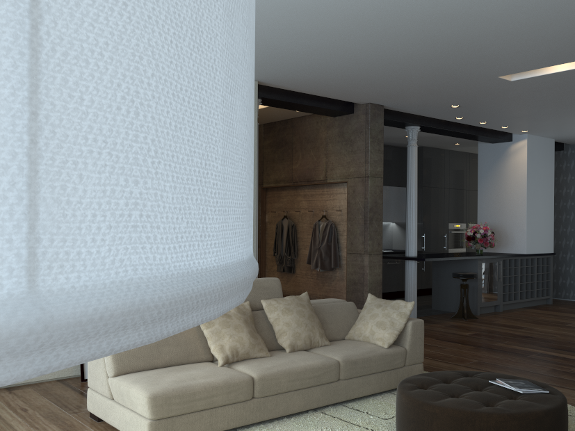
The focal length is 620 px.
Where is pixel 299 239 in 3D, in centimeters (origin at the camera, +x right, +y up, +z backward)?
(18, -36, -926)

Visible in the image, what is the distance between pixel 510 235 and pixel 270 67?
6.20 meters

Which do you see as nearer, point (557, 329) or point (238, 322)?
point (238, 322)

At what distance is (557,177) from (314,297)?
599cm

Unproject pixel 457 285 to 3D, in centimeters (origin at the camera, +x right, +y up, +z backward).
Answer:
(276, -113, -986)

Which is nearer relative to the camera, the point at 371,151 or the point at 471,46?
the point at 471,46

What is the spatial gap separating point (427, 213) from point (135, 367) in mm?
9000

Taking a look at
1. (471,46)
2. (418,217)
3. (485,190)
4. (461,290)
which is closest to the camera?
(471,46)

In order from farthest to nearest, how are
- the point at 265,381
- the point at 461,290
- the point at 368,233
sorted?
the point at 461,290, the point at 368,233, the point at 265,381

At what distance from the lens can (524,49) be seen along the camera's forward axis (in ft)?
18.0

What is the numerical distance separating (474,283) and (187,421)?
6.79m

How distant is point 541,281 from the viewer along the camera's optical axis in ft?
35.9

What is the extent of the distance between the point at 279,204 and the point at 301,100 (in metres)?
2.35

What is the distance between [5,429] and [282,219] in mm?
5765

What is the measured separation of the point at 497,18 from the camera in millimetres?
4695

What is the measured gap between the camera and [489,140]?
1050cm

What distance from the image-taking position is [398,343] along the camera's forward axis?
5.22 meters

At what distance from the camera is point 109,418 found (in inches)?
163

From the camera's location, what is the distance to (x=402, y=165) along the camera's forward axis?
12421mm

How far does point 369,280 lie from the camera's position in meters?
7.99

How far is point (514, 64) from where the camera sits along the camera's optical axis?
6023 mm

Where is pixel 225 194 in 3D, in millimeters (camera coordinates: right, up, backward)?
(-22, 7, -223)

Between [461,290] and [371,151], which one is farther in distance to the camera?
[461,290]
